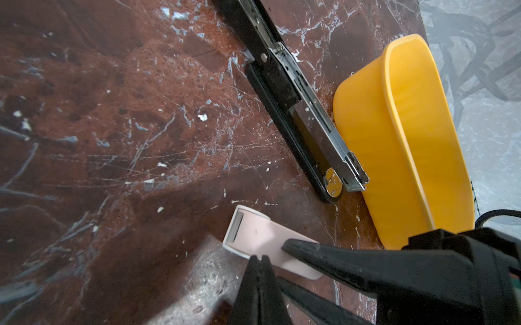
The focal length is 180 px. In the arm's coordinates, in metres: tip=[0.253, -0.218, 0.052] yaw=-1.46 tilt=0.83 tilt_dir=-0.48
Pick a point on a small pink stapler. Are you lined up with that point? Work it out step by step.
Small pink stapler: at (254, 233)
Where the gripper would land, going straight down: (230, 250)
Error right in the image: about 0.006 m
Error up in the image: about 0.012 m
Image right, in the arm's axes = (cos(yaw), sin(yaw)) = (cos(-1.46), sin(-1.46)) = (0.111, -0.994)
Image up, in the arm's axes = (-sin(yaw), cos(yaw)) = (0.994, 0.111)
Move = error right * image right + error up * image up = 0.006 * (0.111, -0.994) + 0.012 * (0.994, 0.111) = (0.013, -0.005) m
Goal = tip + move = (0.253, -0.218) + (0.013, -0.005) = (0.266, -0.223) m
Length of the move = sqrt(0.013^2 + (-0.005)^2) = 0.014 m
Lined up (within 0.02 m)? 0.014 < 0.02, so yes
